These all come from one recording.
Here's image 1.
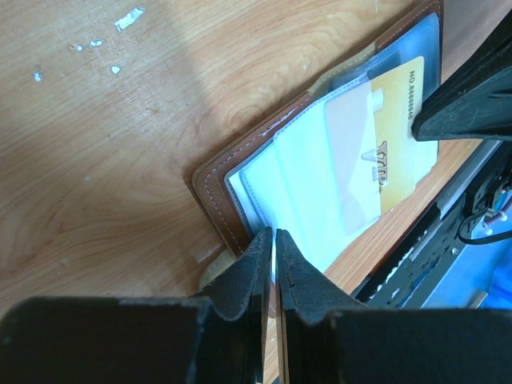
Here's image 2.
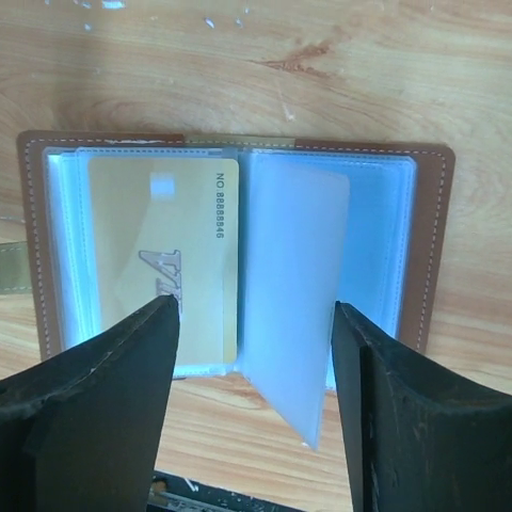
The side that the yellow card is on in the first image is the right.
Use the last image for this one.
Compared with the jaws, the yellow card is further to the left in the image.
